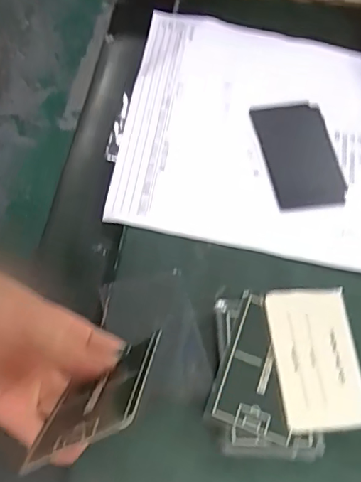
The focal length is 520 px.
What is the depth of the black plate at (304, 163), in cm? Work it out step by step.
Edges: (283, 105), (315, 208)
True span ≈ 8.6 cm
Span in pixels = √((315 − 283)² + (208 − 105)²) = 108 px
Depth = focal length × true span ÷ span in pixels = 520 × 8.6 ÷ 108 = 41.4 cm
